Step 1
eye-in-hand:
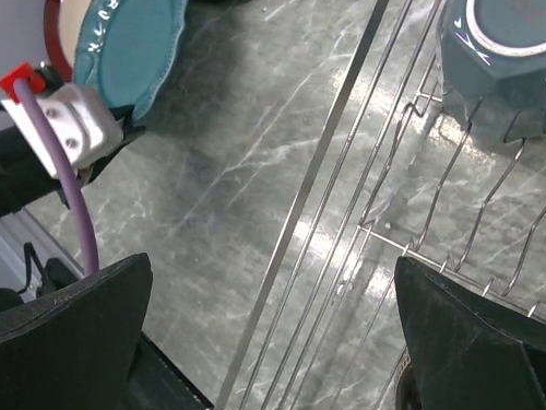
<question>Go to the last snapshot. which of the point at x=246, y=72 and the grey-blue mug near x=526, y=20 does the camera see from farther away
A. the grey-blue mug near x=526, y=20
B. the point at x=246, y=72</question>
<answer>B. the point at x=246, y=72</answer>
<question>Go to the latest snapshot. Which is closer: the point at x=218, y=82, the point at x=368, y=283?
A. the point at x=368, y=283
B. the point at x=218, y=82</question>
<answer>A. the point at x=368, y=283</answer>
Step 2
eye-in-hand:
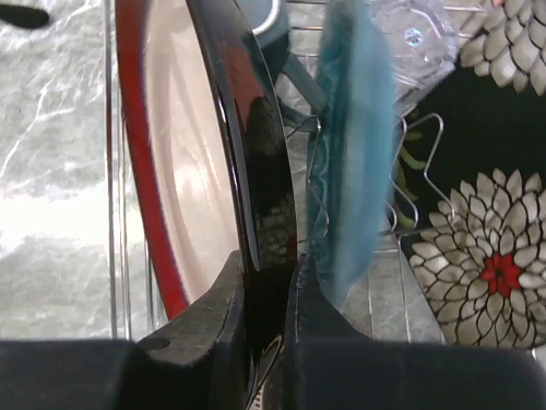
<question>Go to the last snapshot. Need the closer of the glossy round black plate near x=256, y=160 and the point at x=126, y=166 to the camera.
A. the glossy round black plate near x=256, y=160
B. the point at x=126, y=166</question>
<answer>A. the glossy round black plate near x=256, y=160</answer>
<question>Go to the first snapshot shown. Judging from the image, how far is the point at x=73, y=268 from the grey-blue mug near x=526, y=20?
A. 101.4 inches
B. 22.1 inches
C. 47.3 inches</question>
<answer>B. 22.1 inches</answer>
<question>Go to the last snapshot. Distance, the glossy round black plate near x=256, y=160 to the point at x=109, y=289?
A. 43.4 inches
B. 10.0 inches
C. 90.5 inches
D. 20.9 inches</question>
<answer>B. 10.0 inches</answer>
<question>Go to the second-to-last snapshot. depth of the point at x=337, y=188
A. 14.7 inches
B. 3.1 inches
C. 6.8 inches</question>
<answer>A. 14.7 inches</answer>
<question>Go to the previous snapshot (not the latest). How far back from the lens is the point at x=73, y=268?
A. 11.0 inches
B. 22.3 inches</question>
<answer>B. 22.3 inches</answer>
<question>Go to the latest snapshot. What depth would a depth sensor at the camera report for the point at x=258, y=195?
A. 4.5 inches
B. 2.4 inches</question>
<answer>A. 4.5 inches</answer>
